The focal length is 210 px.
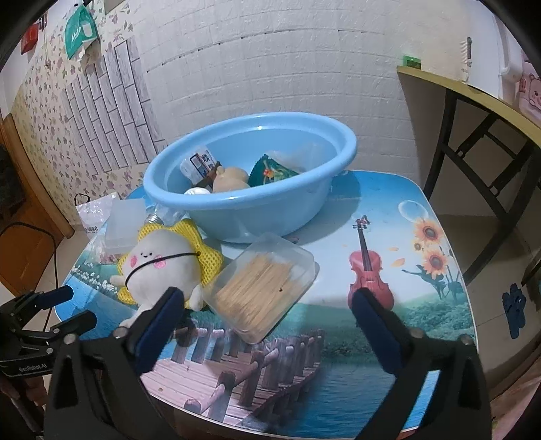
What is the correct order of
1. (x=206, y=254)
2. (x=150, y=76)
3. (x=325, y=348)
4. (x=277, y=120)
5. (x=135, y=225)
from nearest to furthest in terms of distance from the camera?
(x=325, y=348)
(x=206, y=254)
(x=135, y=225)
(x=277, y=120)
(x=150, y=76)

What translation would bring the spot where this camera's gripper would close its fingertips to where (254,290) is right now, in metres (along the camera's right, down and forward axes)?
(-0.013, 0.018, 0.049)

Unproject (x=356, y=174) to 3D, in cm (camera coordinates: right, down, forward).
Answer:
(14.5, -9.0, 31.4)

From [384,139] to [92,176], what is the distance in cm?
151.1

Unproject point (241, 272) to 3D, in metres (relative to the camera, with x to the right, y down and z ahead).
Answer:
(-0.024, 0.040, 0.187)

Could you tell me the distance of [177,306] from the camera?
95 mm

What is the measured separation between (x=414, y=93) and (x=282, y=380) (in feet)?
2.699

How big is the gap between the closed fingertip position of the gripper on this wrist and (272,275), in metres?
0.059

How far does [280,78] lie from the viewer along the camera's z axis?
0.532 meters

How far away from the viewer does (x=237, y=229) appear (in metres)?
0.197

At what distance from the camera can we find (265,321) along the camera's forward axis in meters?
0.161

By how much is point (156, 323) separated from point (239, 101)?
709 millimetres

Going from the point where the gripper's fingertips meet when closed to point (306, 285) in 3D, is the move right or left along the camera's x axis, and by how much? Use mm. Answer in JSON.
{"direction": "right", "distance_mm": 34}

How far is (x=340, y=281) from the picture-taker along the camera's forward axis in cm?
18.5

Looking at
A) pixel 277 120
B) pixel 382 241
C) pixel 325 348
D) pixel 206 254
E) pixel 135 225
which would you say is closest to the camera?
pixel 325 348

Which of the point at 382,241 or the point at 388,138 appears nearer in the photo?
the point at 382,241

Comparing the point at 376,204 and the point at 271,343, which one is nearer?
the point at 271,343

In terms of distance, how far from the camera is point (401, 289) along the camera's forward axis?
0.538 feet

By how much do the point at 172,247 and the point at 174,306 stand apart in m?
0.087

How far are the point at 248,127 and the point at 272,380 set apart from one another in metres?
0.346

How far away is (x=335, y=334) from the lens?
0.148 meters

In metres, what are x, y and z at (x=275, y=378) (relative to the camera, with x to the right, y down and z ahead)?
(0.005, 0.115, 0.129)

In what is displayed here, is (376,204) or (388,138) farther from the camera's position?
(388,138)

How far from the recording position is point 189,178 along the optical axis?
26.9 centimetres

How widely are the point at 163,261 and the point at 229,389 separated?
4.64 inches

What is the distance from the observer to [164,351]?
15.1 centimetres

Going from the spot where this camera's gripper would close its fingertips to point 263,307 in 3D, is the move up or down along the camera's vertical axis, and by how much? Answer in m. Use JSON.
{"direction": "down", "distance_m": 0.031}
